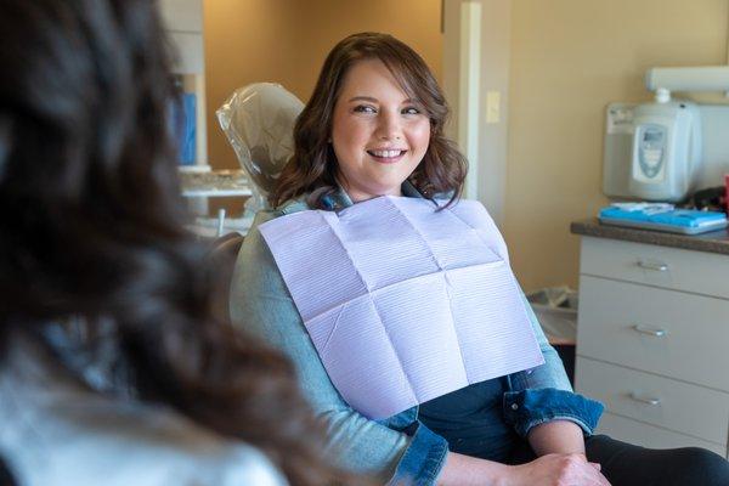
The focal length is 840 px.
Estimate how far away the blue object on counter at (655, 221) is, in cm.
244.8
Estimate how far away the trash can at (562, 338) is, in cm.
286.1
